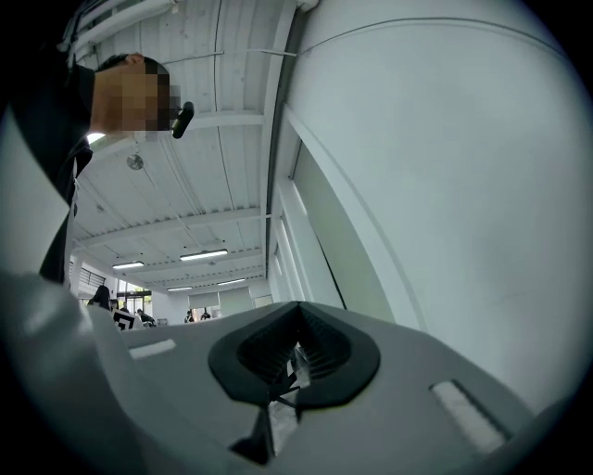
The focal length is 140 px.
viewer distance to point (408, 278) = 343 millimeters
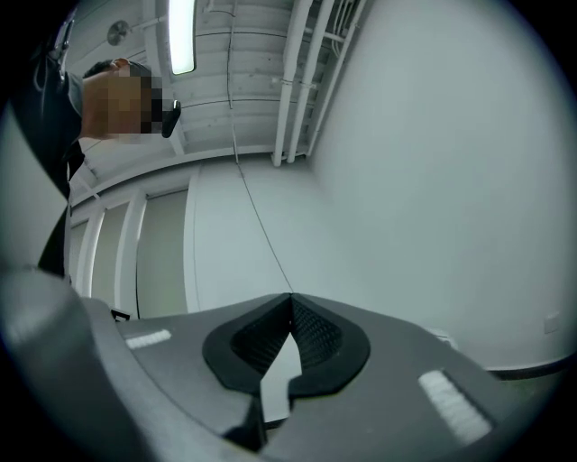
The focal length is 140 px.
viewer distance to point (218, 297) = 858 millimeters
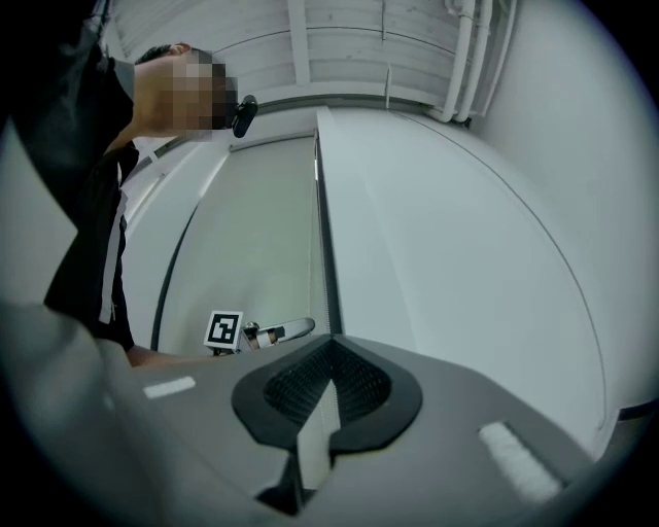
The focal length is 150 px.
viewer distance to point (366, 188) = 356 millimeters
